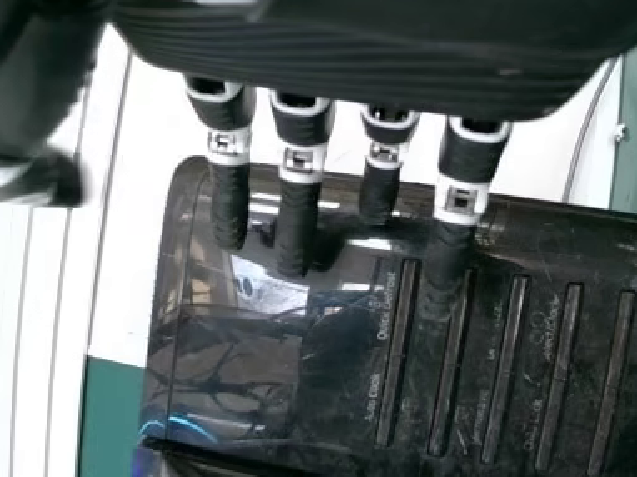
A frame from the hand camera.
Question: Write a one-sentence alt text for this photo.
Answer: Black robotic fingers with white bands reach over a glossy black appliance with a row of long buttons.

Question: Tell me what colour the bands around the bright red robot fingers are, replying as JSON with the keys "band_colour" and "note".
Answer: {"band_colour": "white", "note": "The robot fingers are black, not bright red."}

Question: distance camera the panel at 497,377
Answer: 16.0 cm

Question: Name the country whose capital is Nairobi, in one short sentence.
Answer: Nairobi is the capital of Kenya.

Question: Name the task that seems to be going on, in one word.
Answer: Pressing

